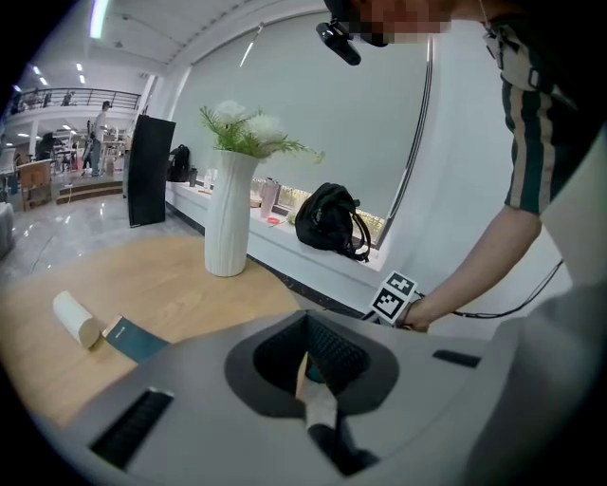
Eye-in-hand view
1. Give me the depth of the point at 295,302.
roughly 10.6 inches
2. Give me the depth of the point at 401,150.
roughly 26.6 inches
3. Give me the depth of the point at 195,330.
roughly 6.0 inches
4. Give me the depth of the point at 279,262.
roughly 35.6 inches
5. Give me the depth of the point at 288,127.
roughly 34.4 inches
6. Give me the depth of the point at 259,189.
roughly 47.3 inches
